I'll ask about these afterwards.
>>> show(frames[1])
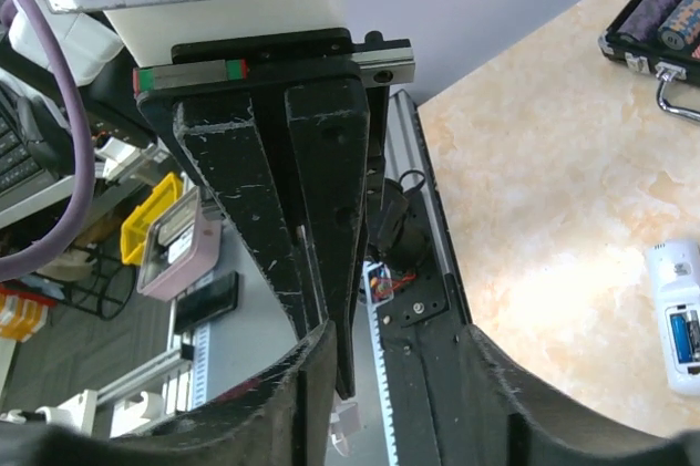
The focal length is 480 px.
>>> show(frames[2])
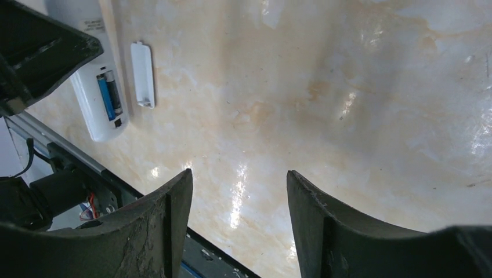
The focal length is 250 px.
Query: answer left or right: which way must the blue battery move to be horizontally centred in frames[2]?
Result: right
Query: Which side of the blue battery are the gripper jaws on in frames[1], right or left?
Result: left
